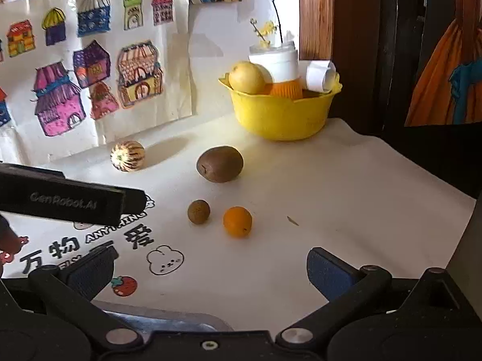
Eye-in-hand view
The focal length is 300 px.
If the photo is cropped starting at the upper edge, would the small brown fruit at (199, 211) be removed before the striped round fruit at (127, 156)? No
If the striped round fruit at (127, 156) were pushed sideways toward the image's middle, would it go left or right? Right
